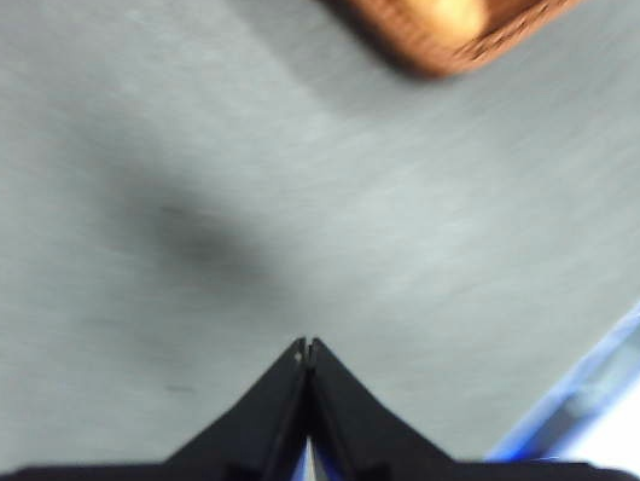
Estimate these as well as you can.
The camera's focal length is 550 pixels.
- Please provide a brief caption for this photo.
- Gripper above a mostly bare grey surface
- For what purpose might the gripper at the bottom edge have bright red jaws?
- The gripper's jaws are black rather than red, and their purpose cannot be determined from the photo.
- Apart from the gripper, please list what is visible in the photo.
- Grey surface, brown woven basket, yellow item inside it, blue-and-white object
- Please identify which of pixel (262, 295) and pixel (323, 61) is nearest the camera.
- Pixel (262, 295).
